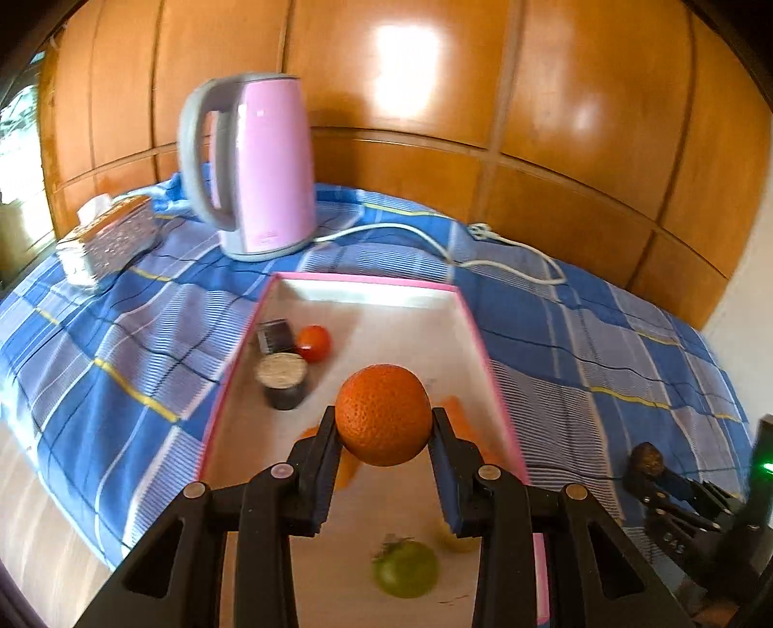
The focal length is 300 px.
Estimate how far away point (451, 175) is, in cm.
44.9
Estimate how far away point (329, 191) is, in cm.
47.3
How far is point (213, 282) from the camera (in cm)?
31.0
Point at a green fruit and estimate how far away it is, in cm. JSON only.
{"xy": [406, 570], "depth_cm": 10.9}
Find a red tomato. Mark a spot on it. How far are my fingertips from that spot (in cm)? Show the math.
Where the fingertips would meet: pixel (383, 413), depth ≈ 13.1 cm
Red tomato: pixel (312, 343), depth ≈ 22.4 cm
Forward = object depth - fingertip depth = 22.4 - 13.1 = 9.3 cm
Right of the fingertips ≈ -5.4 cm
Down from the fingertips ≈ -2.9 cm
Total distance = √(forward² + right² + down²) = √(9.3² + (-5.4)² + (-2.9)²) = 11.1 cm
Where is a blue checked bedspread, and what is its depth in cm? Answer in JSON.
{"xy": [164, 345], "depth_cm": 22.4}
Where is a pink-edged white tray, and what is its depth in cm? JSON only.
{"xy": [417, 325], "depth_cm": 28.5}
